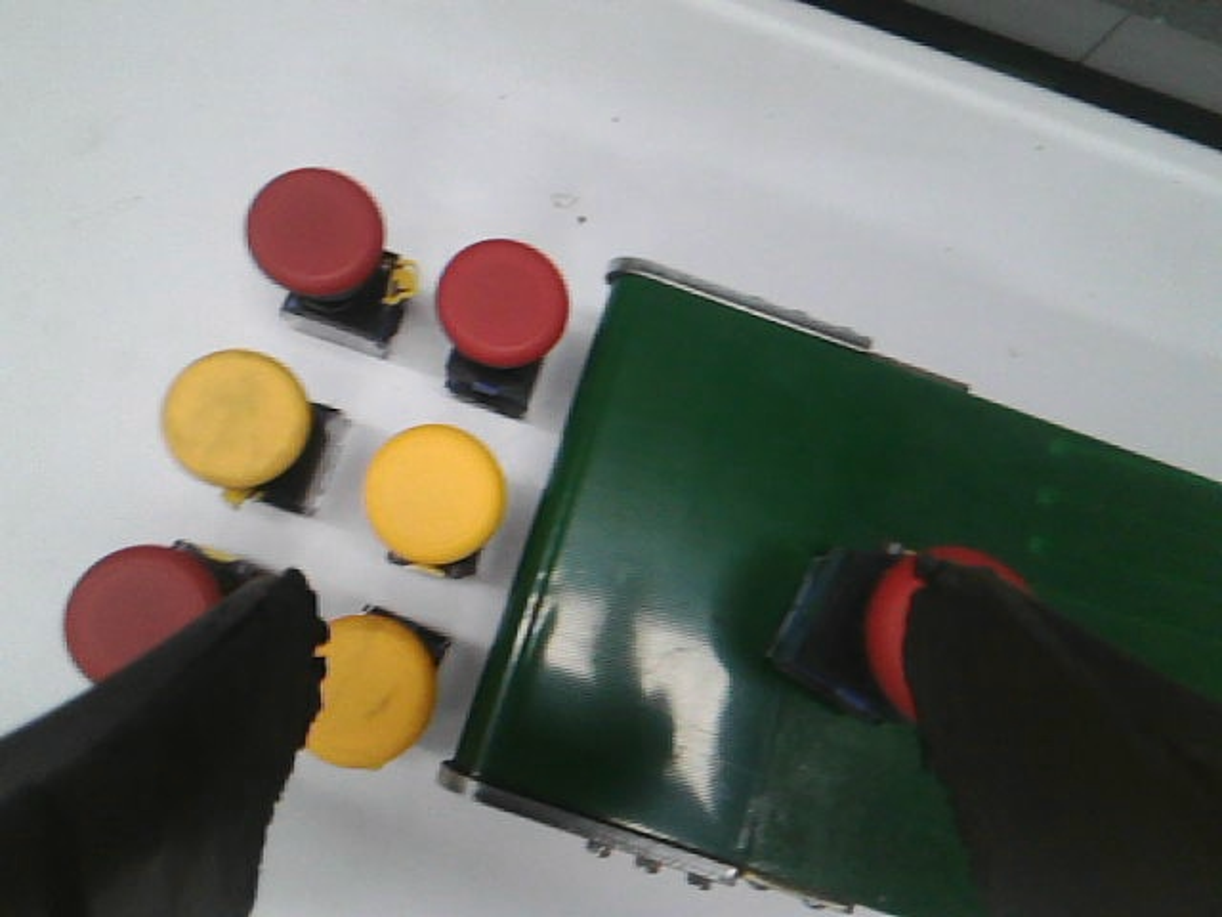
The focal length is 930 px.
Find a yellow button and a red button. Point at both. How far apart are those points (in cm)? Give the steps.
Yellow button: pixel (235, 411), depth ~ 25.1 cm
Red button: pixel (503, 297), depth ~ 26.5 cm
Difference across the image ~ 7.7 cm
Depth difference = 26.5 - 25.1 = 1.4 cm
Total distance = sqrt(difference across the image**2 + depth difference**2) = sqrt(7.7**2 + 1.4**2) = 7.8 cm
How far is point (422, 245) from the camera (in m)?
0.344
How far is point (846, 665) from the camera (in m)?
0.236
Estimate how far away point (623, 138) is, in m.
0.362
